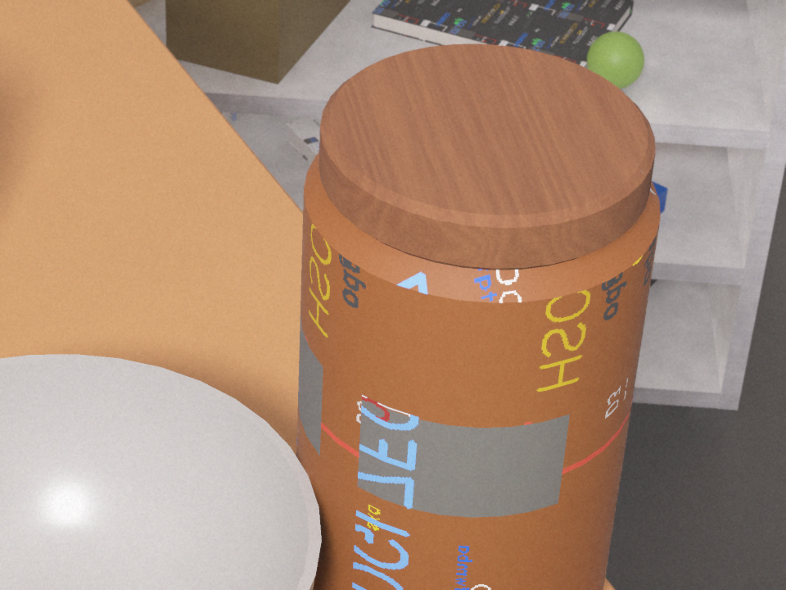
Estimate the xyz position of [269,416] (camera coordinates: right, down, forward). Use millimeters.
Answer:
(-38, 37, 627)

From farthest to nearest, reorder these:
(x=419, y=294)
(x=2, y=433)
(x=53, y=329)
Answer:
(x=53, y=329) → (x=2, y=433) → (x=419, y=294)

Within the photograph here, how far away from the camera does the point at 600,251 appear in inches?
18.40

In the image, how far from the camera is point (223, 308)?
2.196 ft

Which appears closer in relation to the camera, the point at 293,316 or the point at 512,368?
the point at 512,368

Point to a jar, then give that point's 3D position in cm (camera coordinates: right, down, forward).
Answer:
(472, 319), at (1.8, 0.6, 46.1)

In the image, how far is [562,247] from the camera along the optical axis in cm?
45.7

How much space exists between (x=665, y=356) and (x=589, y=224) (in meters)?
1.419

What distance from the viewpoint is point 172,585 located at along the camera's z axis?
555 millimetres

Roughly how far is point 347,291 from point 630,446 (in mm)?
1337

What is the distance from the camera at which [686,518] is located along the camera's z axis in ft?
5.627

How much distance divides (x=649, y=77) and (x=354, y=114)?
126.5cm

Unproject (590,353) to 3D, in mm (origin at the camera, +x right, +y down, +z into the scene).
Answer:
(46, 14, 477)

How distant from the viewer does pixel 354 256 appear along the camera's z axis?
46.7cm

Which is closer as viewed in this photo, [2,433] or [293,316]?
[2,433]

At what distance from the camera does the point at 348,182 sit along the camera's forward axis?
0.463m

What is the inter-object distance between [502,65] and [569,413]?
0.286 ft

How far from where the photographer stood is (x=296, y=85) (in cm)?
167.9
